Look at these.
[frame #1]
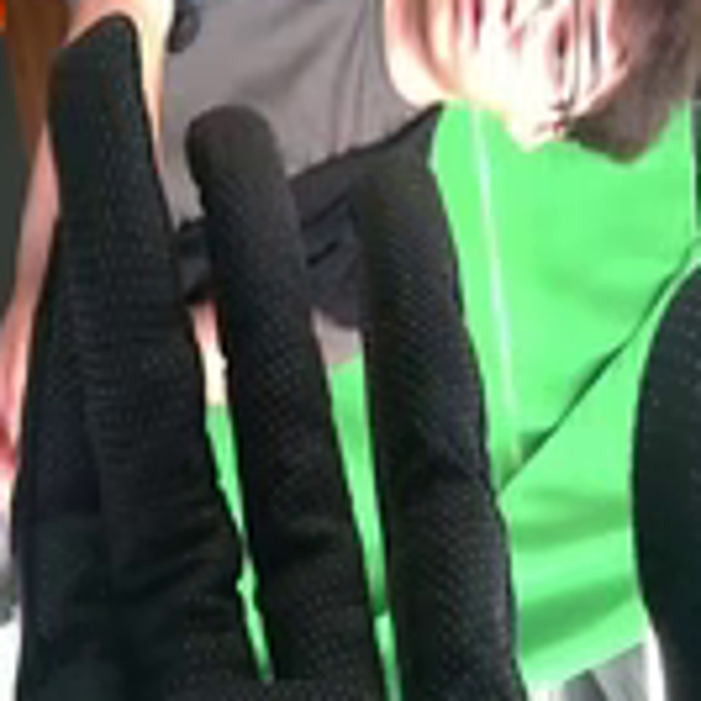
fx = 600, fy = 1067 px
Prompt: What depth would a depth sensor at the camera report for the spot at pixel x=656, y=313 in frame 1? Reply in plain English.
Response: Roughly 4.8 ft.

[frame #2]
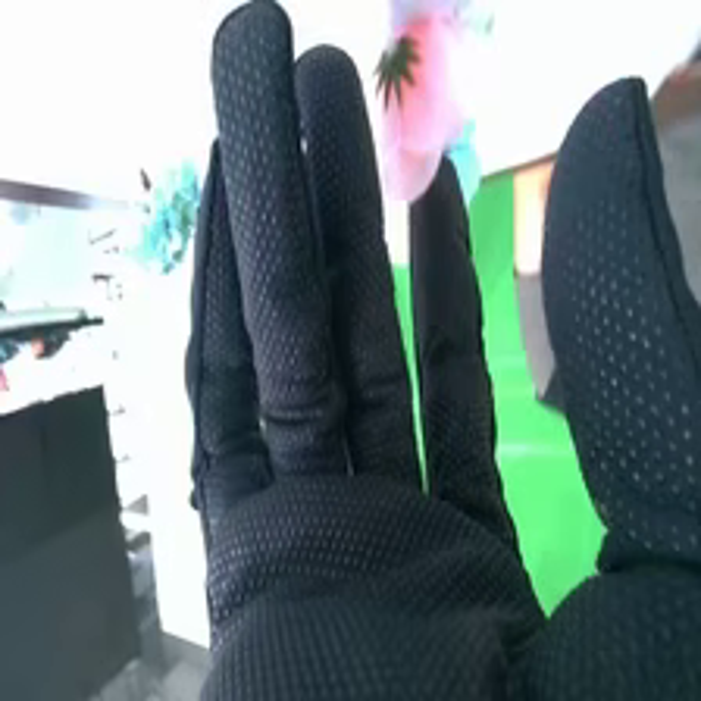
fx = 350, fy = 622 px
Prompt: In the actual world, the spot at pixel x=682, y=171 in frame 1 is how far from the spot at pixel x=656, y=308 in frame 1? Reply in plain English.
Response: 0.6 ft or so.

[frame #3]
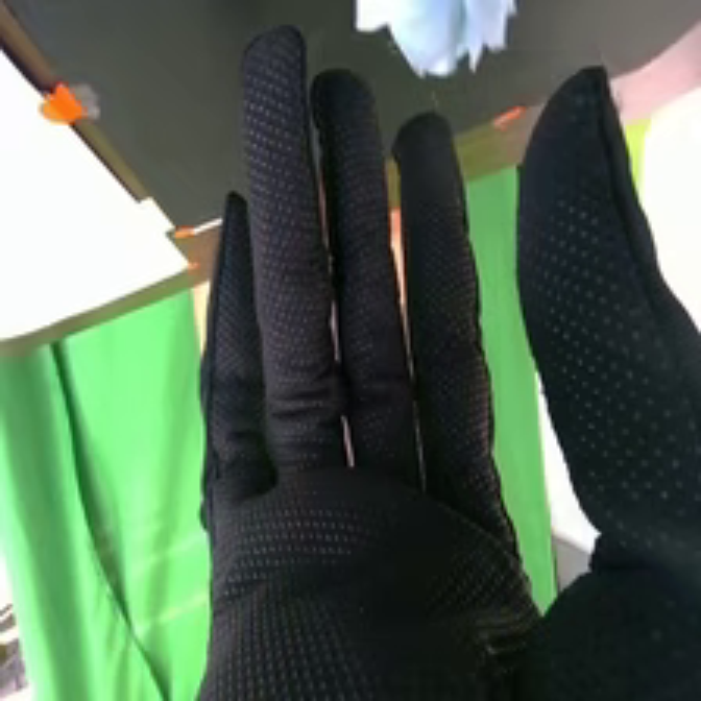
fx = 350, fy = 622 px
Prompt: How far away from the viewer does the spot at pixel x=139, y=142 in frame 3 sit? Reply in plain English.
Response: About 0.5 ft.

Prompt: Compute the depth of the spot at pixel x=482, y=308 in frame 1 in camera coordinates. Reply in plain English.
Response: It's roughly 4.8 ft from the lens.

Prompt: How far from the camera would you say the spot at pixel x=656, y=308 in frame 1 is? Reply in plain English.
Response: Close to 4.8 ft.

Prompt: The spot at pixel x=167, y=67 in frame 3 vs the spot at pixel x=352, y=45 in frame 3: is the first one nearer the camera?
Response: yes

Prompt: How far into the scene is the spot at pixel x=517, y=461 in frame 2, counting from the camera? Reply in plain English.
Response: Roughly 4.0 ft.

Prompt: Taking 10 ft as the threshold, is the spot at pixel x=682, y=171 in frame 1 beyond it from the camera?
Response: no

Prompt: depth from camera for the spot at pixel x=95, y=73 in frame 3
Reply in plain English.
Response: Close to 0.4 ft.

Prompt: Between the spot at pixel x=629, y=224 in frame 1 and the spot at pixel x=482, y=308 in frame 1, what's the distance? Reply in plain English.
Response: Roughly 1.1 ft in a straight line.

